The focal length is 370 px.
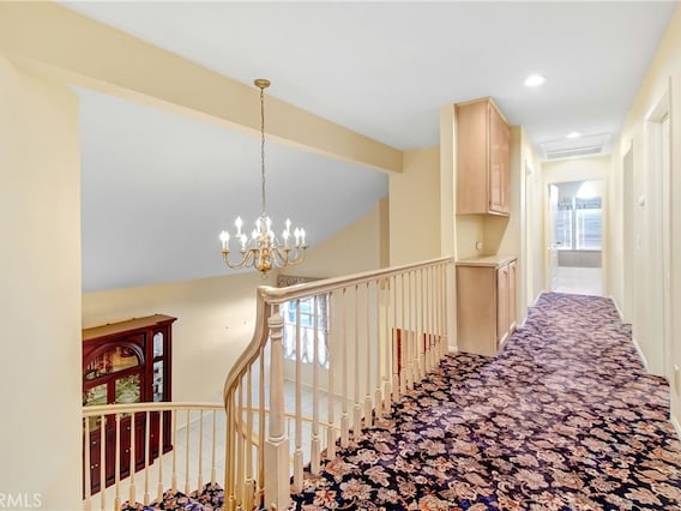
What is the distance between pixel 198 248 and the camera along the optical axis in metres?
5.27

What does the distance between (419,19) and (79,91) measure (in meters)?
2.25

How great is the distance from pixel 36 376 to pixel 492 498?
99.4 inches

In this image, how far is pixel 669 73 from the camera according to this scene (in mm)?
2335

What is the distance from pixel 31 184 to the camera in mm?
2043

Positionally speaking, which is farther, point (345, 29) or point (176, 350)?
point (176, 350)

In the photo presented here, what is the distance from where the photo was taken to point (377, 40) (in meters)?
2.40

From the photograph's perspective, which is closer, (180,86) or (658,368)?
(180,86)

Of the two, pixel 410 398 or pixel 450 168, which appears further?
pixel 450 168

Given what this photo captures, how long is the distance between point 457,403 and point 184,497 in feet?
9.17

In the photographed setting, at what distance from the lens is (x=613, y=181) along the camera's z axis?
5934mm

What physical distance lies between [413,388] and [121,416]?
14.6ft

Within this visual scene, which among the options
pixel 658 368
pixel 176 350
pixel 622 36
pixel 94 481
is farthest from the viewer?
pixel 176 350

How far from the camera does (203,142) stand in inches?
135

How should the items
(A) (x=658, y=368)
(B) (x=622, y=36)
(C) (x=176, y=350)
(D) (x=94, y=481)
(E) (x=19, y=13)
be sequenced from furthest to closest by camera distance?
(C) (x=176, y=350)
(D) (x=94, y=481)
(A) (x=658, y=368)
(B) (x=622, y=36)
(E) (x=19, y=13)

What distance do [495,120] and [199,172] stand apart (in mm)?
3028

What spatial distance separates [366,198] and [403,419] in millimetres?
4593

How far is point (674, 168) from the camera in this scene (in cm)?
218

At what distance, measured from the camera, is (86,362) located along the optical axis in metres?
4.82

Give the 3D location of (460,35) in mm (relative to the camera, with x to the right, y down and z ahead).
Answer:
(760, -1392, 2362)

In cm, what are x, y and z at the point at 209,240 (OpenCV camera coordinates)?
(-185, -21, 520)

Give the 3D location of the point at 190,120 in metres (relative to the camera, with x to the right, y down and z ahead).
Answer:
(-1.27, -1.14, 3.11)

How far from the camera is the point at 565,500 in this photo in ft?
5.54
